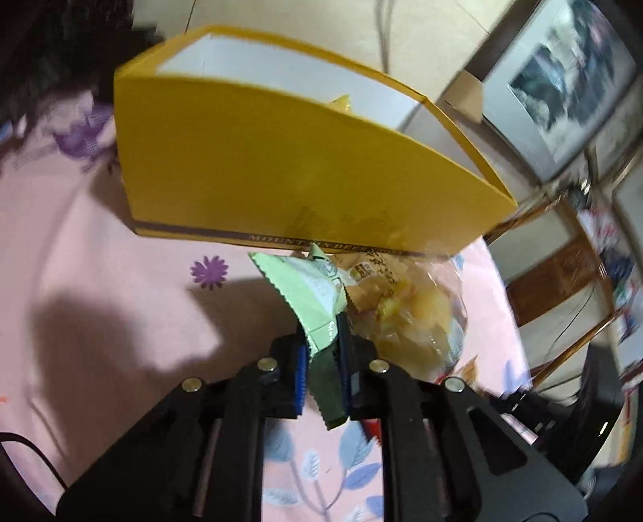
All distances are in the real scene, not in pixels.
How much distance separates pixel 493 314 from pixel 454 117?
42.6 centimetres

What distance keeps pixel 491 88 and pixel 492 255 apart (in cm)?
83.6

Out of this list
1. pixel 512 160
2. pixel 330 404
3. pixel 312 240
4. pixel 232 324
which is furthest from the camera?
pixel 512 160

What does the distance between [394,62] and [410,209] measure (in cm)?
34.2

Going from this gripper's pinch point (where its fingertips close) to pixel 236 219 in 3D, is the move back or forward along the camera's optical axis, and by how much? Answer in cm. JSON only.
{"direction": "forward", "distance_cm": 2.3}

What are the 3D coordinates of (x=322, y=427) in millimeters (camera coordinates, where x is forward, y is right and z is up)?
(132, 1, -112)

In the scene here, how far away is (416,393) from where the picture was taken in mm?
62

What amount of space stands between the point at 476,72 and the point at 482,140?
234 mm

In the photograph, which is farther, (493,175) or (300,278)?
(493,175)

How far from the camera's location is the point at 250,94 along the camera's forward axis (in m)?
0.09

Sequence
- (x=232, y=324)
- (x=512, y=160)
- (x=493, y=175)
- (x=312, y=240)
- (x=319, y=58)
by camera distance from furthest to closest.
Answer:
1. (x=512, y=160)
2. (x=319, y=58)
3. (x=493, y=175)
4. (x=312, y=240)
5. (x=232, y=324)

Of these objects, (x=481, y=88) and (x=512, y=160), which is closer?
(x=481, y=88)

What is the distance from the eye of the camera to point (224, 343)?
0.14 meters

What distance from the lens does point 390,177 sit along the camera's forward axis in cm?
14.0

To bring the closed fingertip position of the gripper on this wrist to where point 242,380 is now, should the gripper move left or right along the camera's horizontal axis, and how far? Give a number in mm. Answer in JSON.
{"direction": "left", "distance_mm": 25}

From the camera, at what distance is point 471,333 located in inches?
9.36

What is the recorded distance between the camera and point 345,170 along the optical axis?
131 mm

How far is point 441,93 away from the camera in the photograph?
0.38m

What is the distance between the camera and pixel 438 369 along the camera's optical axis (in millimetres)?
126

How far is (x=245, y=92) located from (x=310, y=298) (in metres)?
0.09

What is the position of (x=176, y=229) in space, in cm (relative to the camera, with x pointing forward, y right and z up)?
(15.0, -10.0, 1.8)

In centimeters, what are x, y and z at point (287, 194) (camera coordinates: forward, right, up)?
(14.1, -2.0, 3.6)

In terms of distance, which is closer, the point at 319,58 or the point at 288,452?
the point at 288,452

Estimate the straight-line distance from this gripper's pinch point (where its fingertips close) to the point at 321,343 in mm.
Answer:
32

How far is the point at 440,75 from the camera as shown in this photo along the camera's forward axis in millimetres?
339

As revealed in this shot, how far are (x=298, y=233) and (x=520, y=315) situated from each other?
1.02 meters

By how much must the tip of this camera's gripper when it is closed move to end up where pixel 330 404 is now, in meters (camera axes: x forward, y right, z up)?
(-0.035, 0.005, -0.031)
